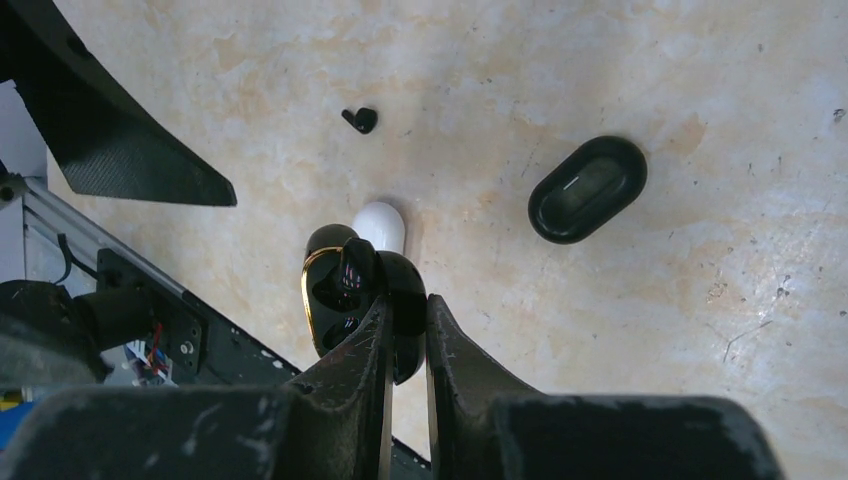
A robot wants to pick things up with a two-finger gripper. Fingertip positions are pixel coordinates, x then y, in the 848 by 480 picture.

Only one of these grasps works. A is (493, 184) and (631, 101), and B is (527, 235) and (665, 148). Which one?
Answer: B

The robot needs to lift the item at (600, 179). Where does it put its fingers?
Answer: [[550, 150], [625, 232]]

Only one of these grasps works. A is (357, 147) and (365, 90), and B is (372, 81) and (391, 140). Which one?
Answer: A

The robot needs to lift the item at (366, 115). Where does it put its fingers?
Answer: [[363, 156], [365, 85]]

